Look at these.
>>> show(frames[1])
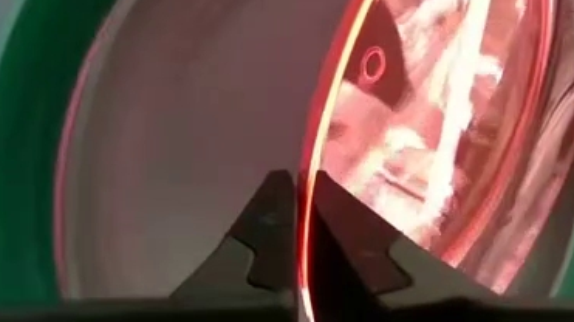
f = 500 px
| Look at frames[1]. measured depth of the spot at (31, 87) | 4.5 inches |
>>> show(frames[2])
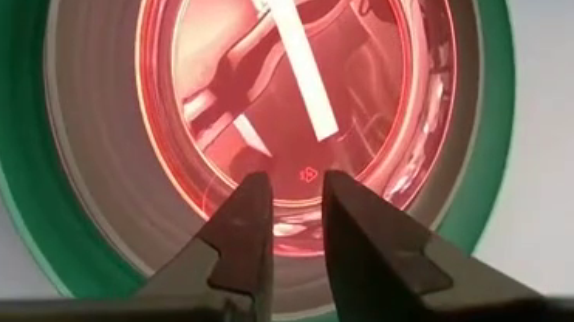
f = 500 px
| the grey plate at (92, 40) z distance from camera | 6.4 inches |
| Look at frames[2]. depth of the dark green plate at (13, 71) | 6.0 inches |
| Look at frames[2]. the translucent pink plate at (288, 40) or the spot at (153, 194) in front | the spot at (153, 194) |
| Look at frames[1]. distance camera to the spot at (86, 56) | 4.8 inches |
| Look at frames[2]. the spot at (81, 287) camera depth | 6.6 inches |
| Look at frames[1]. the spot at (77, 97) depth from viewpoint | 4.9 inches |
